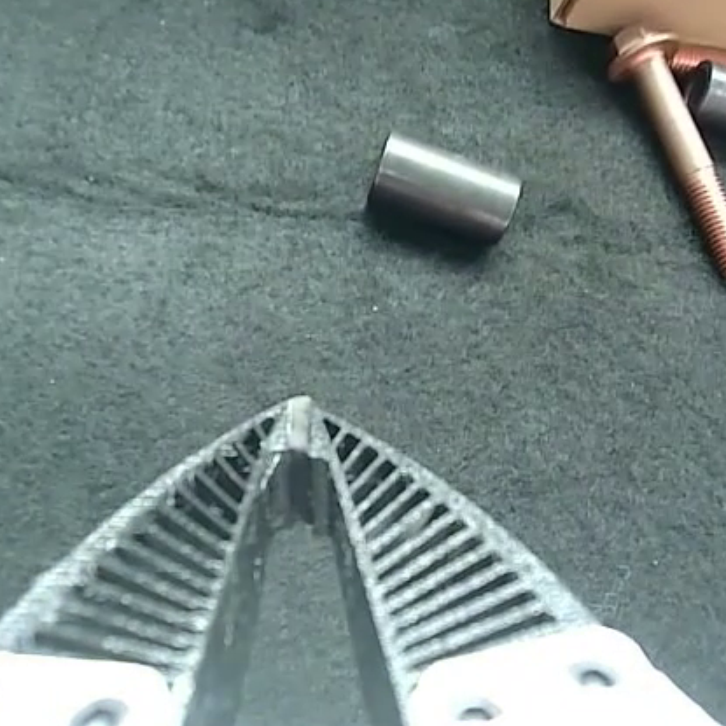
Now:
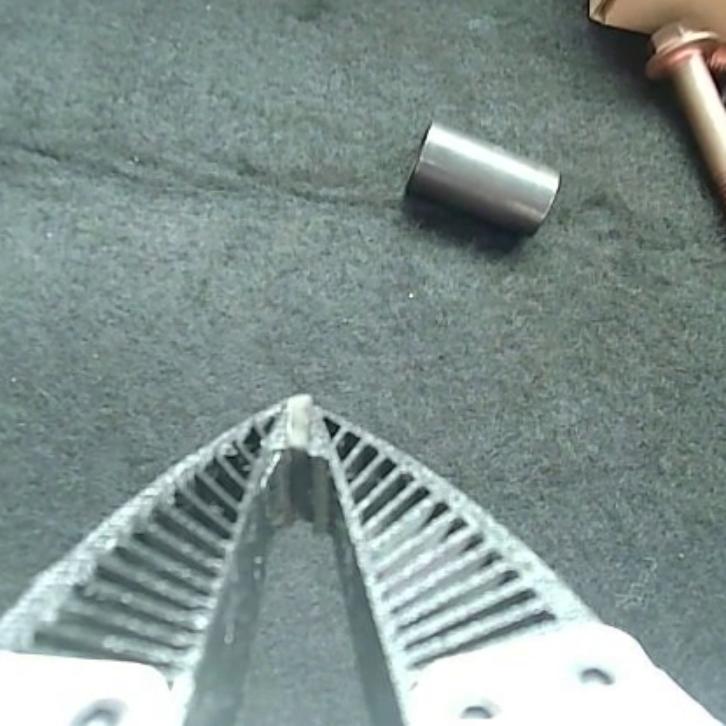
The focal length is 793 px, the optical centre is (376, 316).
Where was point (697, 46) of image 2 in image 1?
[658, 47]
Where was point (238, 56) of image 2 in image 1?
[194, 71]
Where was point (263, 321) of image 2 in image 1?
[224, 339]
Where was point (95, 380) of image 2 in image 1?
[52, 406]
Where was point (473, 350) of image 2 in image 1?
[439, 362]
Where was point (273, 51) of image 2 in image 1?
[230, 65]
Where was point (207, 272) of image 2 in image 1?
[165, 291]
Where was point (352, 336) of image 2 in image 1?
[316, 352]
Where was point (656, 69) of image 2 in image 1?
[618, 71]
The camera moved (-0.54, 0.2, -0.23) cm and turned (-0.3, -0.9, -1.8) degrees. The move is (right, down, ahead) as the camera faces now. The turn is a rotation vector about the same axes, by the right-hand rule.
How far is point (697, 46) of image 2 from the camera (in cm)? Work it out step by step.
In image 1: (658, 47)
Lens distortion: small
Without the rotation = (658, 47) rotated by (0.3, 0.9, 1.8) degrees = (681, 50)
Shift in x = 681 - 697 = -16 px
Pixels from centre = 681 - 376 = 305 px
Depth = (focal length × move right - pixels from centre × move ahead) / shift = (793 × (-0.54) - 305 × (-0.23)) / (-16) = (-428.22 - (-70.15)) / (-16) = -358.07 / (-16) = 22.4 cm
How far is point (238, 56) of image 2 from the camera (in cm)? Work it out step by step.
In image 1: (194, 71)
Lens distortion: small
Without the rotation = (194, 71) rotated by (0.3, 0.9, 1.8) degrees = (215, 62)
Shift in x = 215 - 238 = -23 px
Pixels from centre = 215 - 376 = -161 px
Depth = (focal length × move right - pixels from centre × move ahead) / shift = (793 × (-0.54) - (-161) × (-0.23)) / (-23) = (-428.22 - 37.03) / (-23) = -465.25 / (-23) = 20.2 cm
